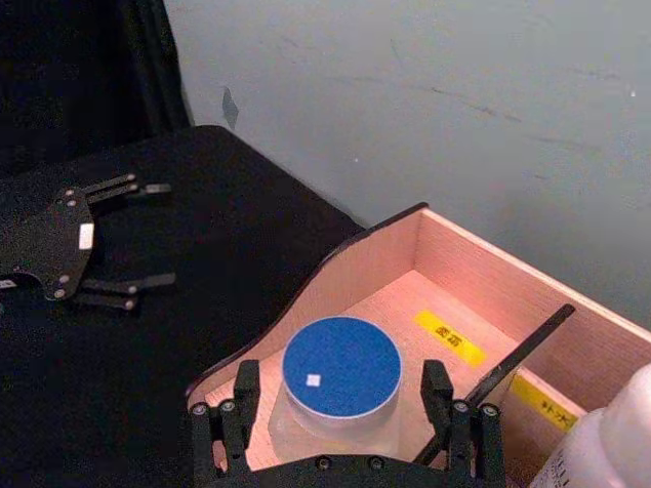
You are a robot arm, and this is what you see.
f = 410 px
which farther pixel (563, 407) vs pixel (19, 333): Pixel (19, 333).
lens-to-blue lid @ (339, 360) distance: 170 millimeters.
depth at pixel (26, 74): 673 millimeters.
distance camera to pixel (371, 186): 455 millimeters.
